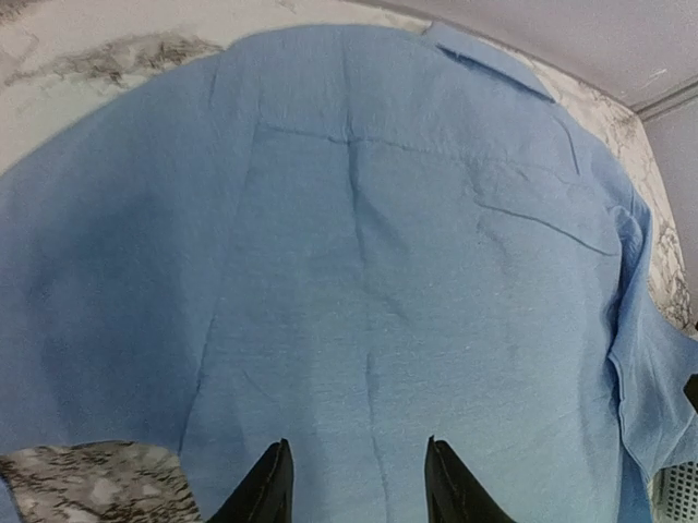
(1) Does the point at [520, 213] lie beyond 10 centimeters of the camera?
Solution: Yes
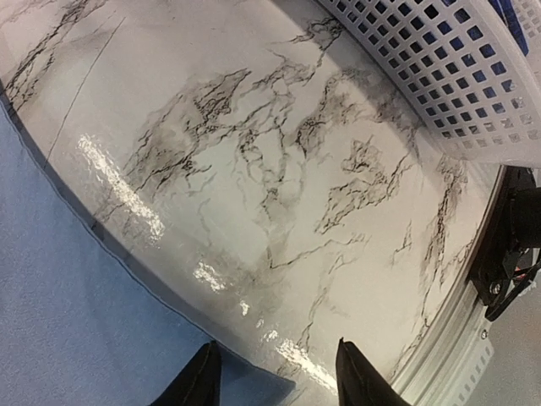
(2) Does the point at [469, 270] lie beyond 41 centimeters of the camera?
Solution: No
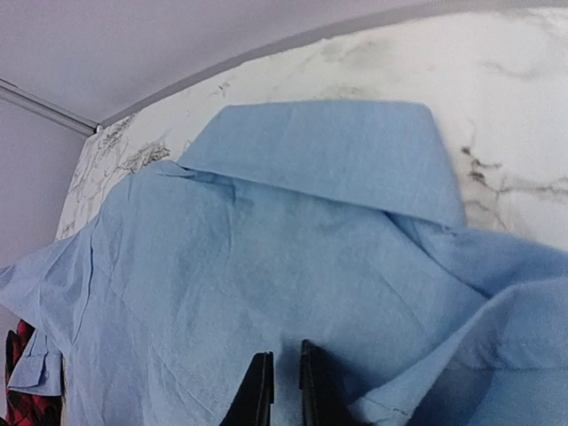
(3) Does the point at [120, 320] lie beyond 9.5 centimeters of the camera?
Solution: Yes
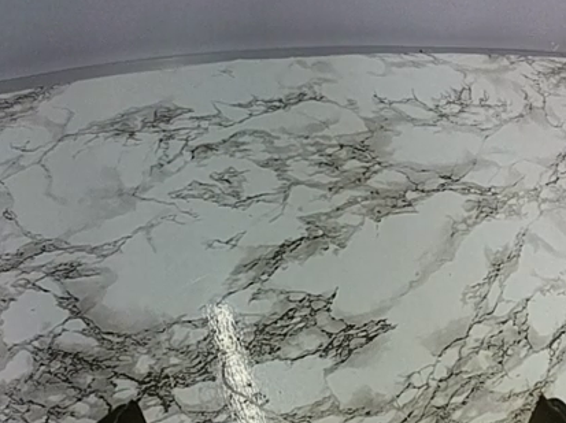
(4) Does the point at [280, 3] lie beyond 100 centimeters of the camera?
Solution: No
